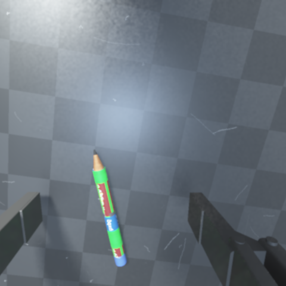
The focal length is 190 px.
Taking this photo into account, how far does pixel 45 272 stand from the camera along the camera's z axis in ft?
0.539

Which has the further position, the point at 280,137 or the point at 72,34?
the point at 280,137

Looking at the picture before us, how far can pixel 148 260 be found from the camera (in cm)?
17.0

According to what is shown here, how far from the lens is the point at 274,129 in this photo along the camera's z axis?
0.151 m

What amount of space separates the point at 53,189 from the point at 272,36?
19.1 centimetres

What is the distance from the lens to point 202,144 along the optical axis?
149 millimetres

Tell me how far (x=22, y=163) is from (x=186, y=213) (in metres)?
0.135

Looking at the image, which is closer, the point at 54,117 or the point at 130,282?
the point at 54,117

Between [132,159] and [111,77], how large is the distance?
61mm

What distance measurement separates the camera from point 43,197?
148 millimetres

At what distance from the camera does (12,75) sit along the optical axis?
126 mm

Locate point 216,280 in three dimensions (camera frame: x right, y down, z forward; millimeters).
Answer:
(67, 125, 181)

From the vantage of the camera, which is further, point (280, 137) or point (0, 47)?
point (280, 137)

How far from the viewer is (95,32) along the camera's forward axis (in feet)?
0.410

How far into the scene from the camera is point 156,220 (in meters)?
0.161

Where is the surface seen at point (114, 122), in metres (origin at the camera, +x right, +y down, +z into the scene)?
(-0.021, -0.015, 0.140)

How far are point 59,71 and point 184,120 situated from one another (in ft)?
0.307
